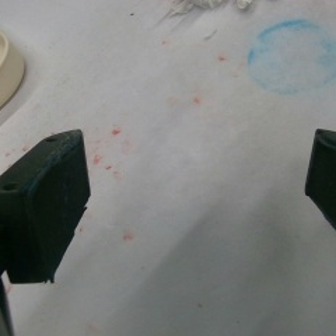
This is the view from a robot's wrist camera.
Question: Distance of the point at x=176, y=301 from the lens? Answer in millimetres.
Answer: Roughly 116 mm.

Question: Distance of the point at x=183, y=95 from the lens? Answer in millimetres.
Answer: Roughly 160 mm.

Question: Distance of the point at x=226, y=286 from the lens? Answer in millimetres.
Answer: Roughly 112 mm.

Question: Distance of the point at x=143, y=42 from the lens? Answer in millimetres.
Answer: Roughly 191 mm.

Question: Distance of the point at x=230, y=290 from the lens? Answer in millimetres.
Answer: Roughly 111 mm.

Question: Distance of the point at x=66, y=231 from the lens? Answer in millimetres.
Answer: Roughly 92 mm.

